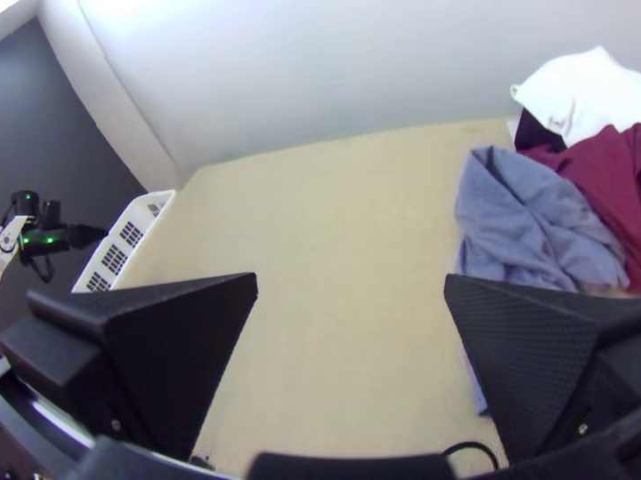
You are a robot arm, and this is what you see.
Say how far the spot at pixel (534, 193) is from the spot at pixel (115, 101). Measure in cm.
163.7 cm
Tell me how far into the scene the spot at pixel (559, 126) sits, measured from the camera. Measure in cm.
30.3 cm
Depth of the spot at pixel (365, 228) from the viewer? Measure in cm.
48.7 cm
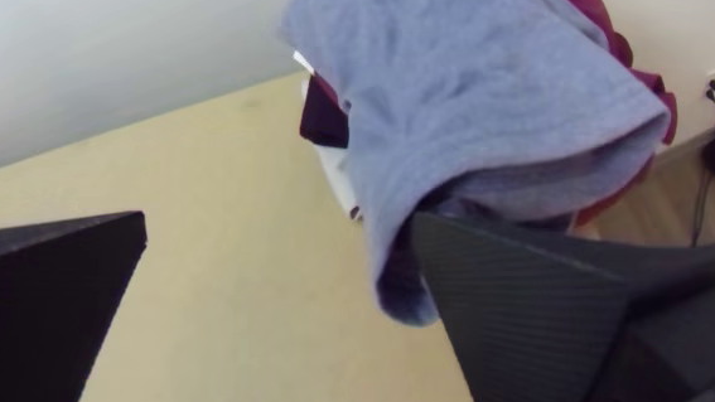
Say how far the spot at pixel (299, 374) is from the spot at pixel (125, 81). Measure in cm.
59.0 cm
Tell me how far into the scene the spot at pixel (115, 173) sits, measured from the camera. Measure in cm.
52.1 cm
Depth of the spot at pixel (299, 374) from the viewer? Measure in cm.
33.3 cm
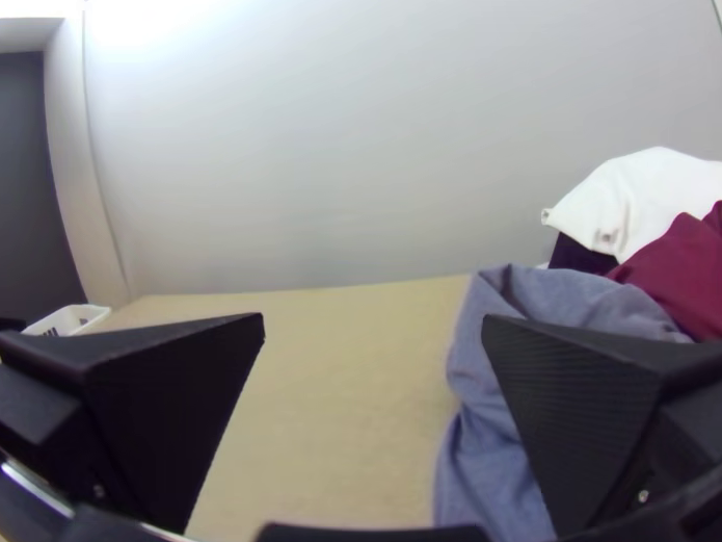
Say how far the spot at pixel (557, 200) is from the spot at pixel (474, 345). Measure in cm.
44.9 cm
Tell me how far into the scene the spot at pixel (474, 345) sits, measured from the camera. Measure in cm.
25.9 cm
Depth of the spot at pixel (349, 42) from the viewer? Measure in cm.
59.0 cm
